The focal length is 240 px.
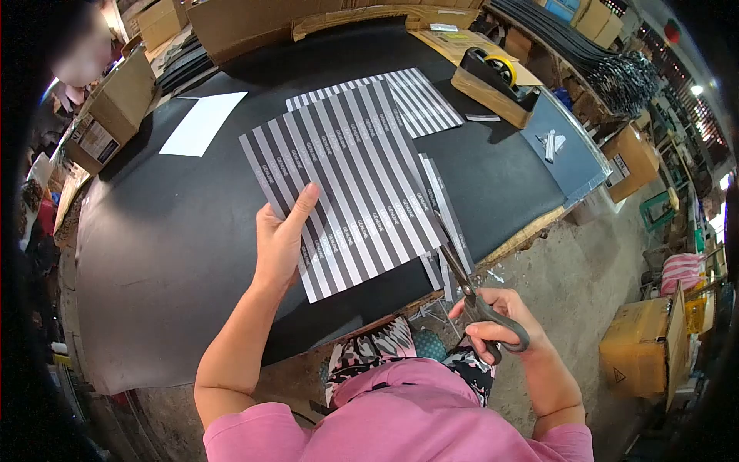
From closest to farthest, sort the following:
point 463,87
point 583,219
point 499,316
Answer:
point 499,316
point 463,87
point 583,219

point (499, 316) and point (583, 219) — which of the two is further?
point (583, 219)

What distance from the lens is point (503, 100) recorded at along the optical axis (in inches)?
16.28

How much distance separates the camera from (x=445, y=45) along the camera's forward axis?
56.5 centimetres

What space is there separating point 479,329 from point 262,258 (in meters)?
0.242

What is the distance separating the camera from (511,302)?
235 mm

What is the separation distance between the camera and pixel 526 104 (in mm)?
387

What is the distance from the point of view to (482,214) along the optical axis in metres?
0.360

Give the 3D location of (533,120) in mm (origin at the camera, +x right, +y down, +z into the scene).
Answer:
(380, -269, 460)

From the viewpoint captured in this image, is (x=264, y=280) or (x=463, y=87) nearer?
(x=264, y=280)

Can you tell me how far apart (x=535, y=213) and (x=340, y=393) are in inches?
20.10

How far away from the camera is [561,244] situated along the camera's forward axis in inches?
46.69

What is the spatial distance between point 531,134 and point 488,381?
61.6cm

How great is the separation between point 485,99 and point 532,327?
0.465 metres

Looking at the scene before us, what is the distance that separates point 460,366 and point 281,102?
726 mm

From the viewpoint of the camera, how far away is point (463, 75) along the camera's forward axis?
430 mm

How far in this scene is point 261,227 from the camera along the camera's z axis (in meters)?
0.235

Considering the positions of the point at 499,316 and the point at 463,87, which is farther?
the point at 463,87

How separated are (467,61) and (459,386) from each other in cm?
67.6

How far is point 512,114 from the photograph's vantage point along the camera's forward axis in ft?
1.392

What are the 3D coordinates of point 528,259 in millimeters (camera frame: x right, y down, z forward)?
(813, 174, 1135)

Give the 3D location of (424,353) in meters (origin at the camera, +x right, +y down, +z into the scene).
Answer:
(0.107, 0.321, 0.537)

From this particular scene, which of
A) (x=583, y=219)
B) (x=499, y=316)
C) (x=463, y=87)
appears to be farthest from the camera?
(x=583, y=219)
